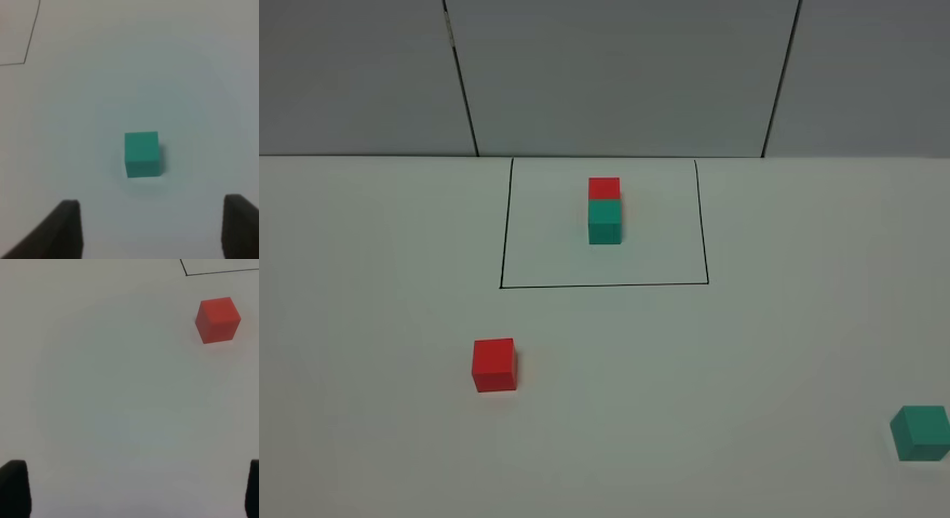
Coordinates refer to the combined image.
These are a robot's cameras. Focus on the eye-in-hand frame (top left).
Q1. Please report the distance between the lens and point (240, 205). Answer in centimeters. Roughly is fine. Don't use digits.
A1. ten centimetres

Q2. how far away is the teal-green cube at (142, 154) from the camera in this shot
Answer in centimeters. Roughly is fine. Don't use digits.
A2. thirty-four centimetres

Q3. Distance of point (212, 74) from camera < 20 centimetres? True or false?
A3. false

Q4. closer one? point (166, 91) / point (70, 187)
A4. point (70, 187)

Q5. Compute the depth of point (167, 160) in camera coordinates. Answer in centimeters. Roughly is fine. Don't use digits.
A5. thirty-eight centimetres

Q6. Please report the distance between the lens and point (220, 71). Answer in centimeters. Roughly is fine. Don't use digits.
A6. forty-six centimetres

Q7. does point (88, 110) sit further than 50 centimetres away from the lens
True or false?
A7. false

